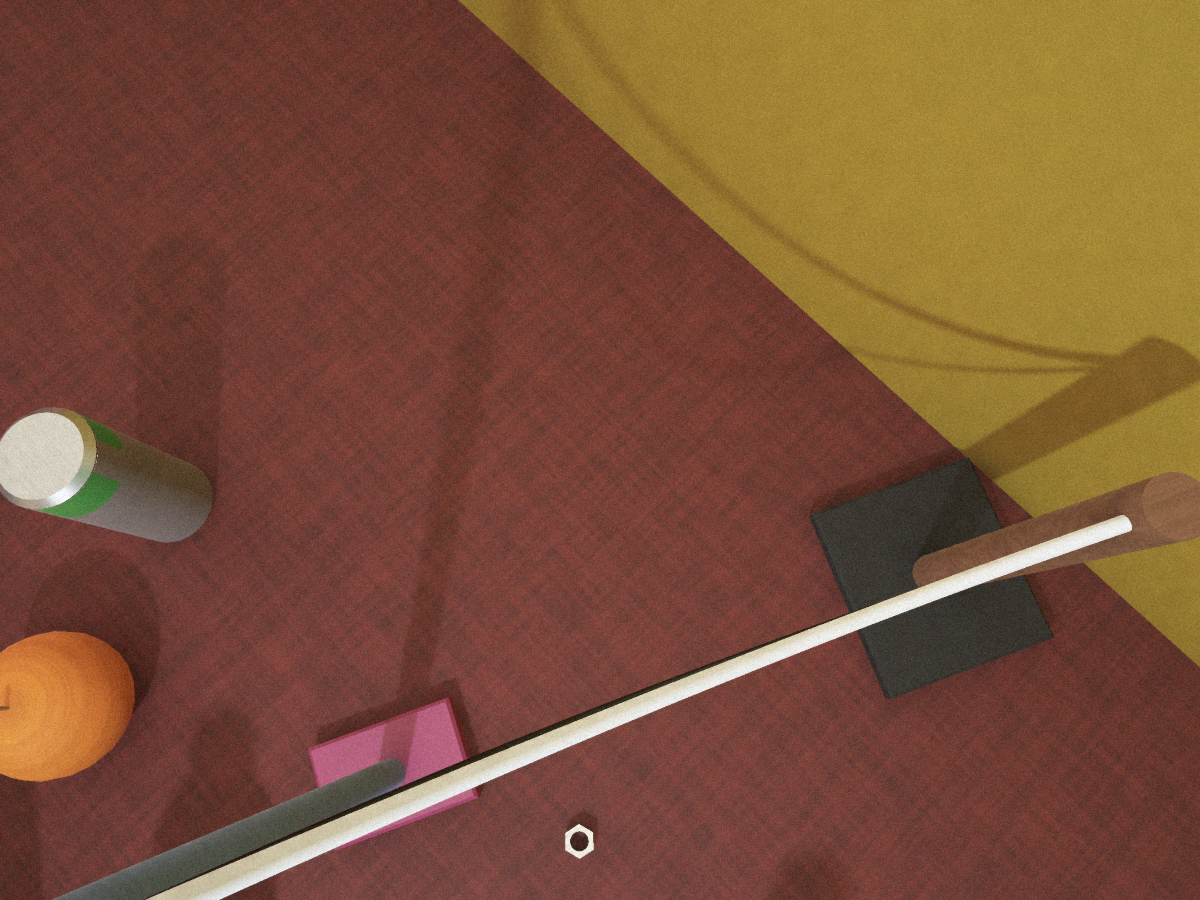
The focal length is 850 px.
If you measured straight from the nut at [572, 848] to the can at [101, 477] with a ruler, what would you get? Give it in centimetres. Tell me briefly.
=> Close to 32.8 cm.
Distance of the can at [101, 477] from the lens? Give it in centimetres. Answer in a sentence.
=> The depth is 43.8 cm.
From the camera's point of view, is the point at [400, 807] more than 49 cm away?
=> no
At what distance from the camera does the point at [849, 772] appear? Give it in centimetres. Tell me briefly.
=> 50.7 cm.
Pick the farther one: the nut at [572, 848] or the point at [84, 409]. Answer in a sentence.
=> The farther one is the point at [84, 409].
